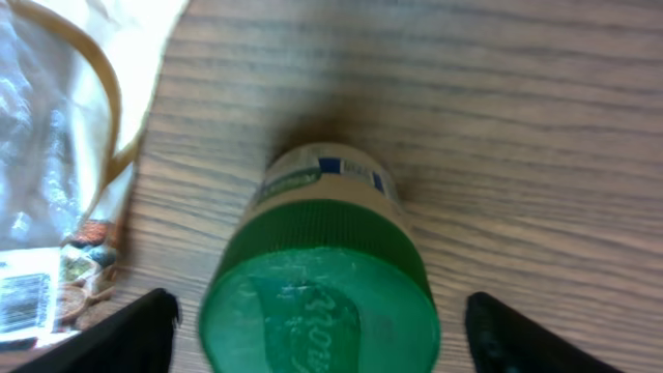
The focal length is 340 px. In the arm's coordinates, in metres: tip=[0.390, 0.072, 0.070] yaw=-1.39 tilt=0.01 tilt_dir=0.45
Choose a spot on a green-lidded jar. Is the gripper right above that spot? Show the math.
Green-lidded jar: at (318, 306)
Spot straight below the gripper: (327, 308)
Error right in the image: about -0.003 m
Error up in the image: about 0.012 m
Image right, in the arm's axes = (cos(yaw), sin(yaw)) = (cos(-1.39), sin(-1.39)) = (0.180, -0.984)
Image up, in the arm's axes = (-sin(yaw), cos(yaw)) = (0.984, 0.180)
Move = error right * image right + error up * image up = -0.003 * (0.180, -0.984) + 0.012 * (0.984, 0.180) = (0.011, 0.005) m
New position = tip + move = (0.390, 0.072) + (0.011, 0.005) = (0.401, 0.077) m
Length of the move = sqrt(0.011^2 + 0.005^2) = 0.012 m
Lined up (within 0.02 m)? 0.012 < 0.02, so yes
